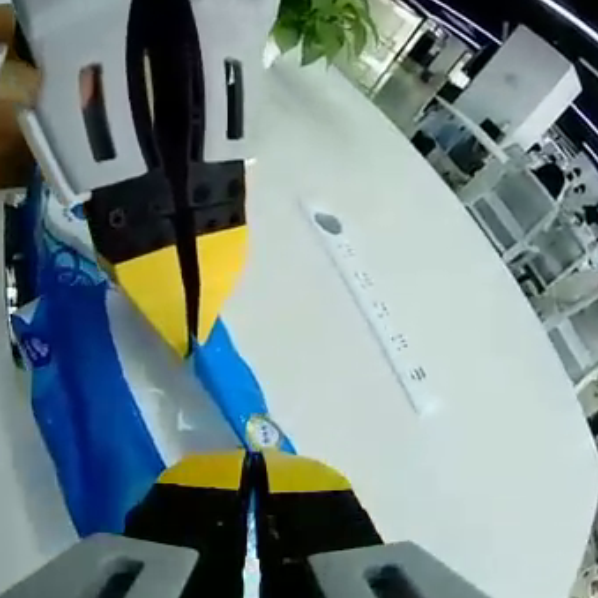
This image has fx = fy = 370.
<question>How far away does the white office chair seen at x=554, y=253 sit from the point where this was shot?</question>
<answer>roughly 2.076 meters</answer>
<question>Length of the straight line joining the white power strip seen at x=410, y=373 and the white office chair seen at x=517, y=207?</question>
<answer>roughly 2.152 meters</answer>
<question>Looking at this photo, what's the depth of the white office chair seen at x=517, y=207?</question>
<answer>roughly 1.852 meters</answer>
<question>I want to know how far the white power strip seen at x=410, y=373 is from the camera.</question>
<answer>roughly 0.359 meters</answer>
